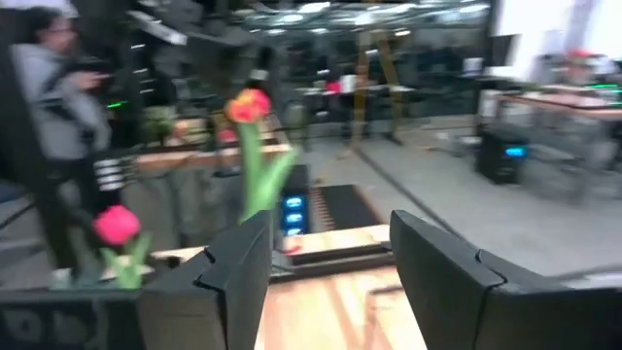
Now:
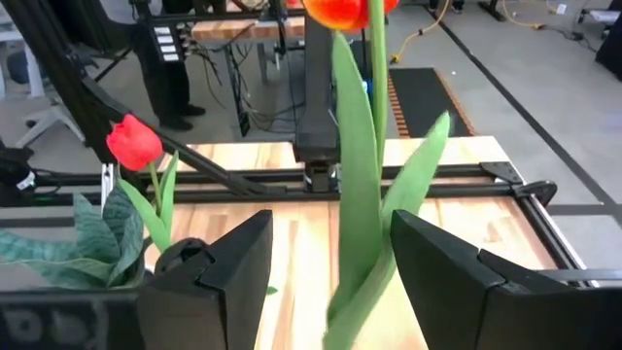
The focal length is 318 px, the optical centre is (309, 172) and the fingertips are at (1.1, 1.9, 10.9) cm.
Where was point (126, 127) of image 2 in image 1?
[115, 213]
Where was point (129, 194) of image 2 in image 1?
[107, 257]
